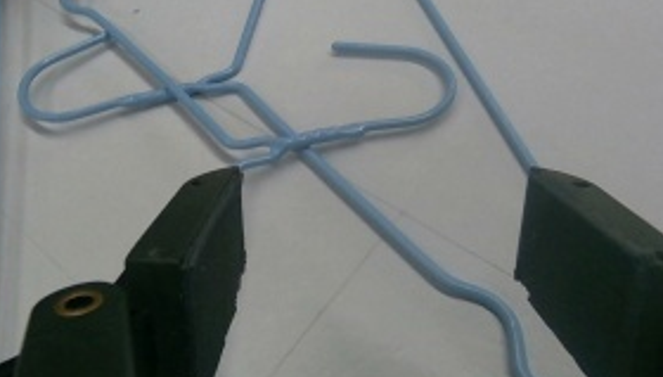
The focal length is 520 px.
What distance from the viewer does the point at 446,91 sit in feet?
0.728

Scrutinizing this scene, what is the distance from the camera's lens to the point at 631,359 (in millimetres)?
73

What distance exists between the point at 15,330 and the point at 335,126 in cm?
13.8

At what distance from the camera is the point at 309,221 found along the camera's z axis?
19.3 centimetres

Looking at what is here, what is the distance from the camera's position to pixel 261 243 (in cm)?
18.9

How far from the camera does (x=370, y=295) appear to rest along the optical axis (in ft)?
0.572

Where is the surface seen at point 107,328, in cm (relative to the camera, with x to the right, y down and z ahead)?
(-2.7, 1.7, 6.3)

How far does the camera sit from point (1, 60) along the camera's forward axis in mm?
262

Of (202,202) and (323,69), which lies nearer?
(202,202)

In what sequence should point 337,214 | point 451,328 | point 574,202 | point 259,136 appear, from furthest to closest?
point 259,136, point 337,214, point 451,328, point 574,202

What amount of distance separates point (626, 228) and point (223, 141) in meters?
0.159

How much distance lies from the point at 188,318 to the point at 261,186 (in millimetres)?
134

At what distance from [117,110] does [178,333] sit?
0.188 m

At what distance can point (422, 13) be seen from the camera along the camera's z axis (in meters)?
0.253

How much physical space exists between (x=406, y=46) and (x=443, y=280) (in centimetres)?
11.7

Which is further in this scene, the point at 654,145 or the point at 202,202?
the point at 654,145

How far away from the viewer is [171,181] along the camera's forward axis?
20.9 cm

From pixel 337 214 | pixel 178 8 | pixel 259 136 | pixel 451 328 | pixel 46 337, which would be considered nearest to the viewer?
pixel 46 337

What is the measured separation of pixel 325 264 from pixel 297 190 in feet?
0.111

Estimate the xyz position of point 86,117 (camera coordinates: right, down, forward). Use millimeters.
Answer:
(-112, -32, 234)

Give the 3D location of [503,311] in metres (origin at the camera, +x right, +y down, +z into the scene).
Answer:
(0.055, 0.040, 0.166)

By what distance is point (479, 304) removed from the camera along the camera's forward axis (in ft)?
0.554
